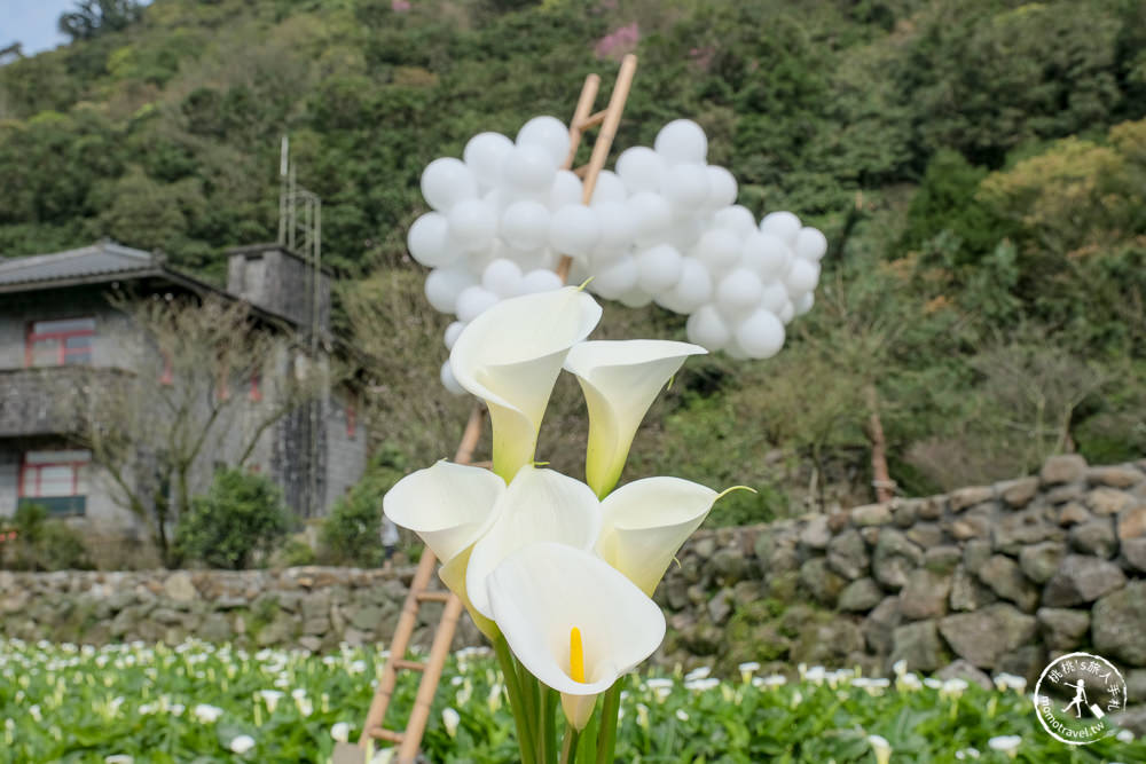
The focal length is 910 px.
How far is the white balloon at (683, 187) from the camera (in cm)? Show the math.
Edge pixels: (661, 187), (710, 187)
Actual size ≈ 16.2 cm
Apparent size = 710 - 661 = 49 px
Distance from the camera = focal length × actual size / apparent size = 910 × 16.2 / 49 = 300.9 cm
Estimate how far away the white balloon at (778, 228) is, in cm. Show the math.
Edge pixels: (764, 217), (798, 233)
Actual size ≈ 14.1 cm
Apparent size = √((798 - 764)² + (233 - 217)²) = 38 px
Distance from the camera = focal length × actual size / apparent size = 910 × 14.1 / 38 = 337.7 cm
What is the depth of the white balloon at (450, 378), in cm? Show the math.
Edge pixels: (444, 360), (464, 394)
Actual size ≈ 12.5 cm
Apparent size = √((464 - 444)² + (394 - 360)²) = 39 px
Distance from the camera = focal length × actual size / apparent size = 910 × 12.5 / 39 = 291.7 cm
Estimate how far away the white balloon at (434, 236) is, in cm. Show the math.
Edge pixels: (431, 212), (431, 268)
Actual size ≈ 19.3 cm
Apparent size = 268 - 212 = 56 px
Distance from the camera = focal length × actual size / apparent size = 910 × 19.3 / 56 = 313.6 cm
